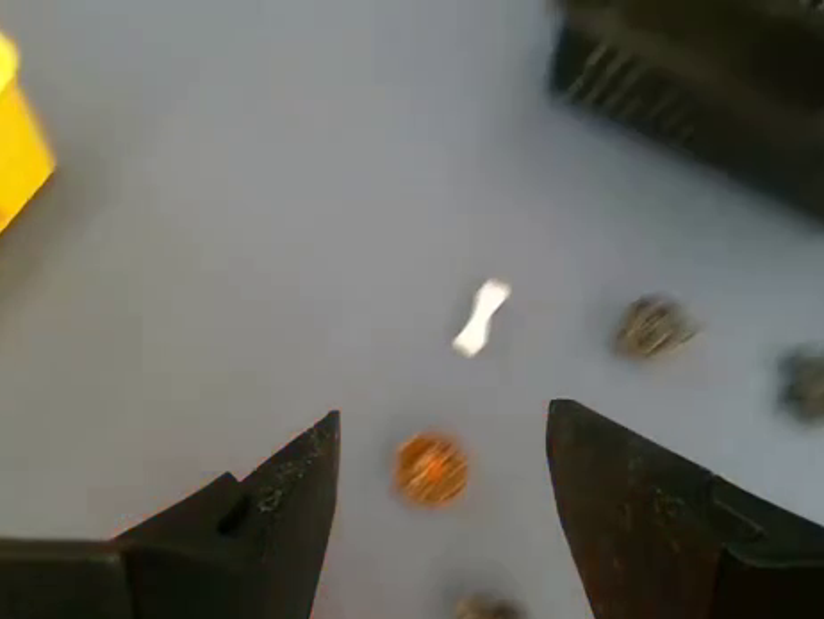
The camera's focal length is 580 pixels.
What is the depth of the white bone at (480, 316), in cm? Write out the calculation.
Actual span ≈ 2.8 cm
Endpoints: (463, 353), (498, 281)
Span in the image = √((498 - 463)² + (353 - 281)²) = 80 px
Depth = focal length · actual span / span in the image = 580 · 2.8 / 80 = 20.3 cm
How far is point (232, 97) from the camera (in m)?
0.215
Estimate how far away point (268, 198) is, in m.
0.208
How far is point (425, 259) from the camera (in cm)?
20.6
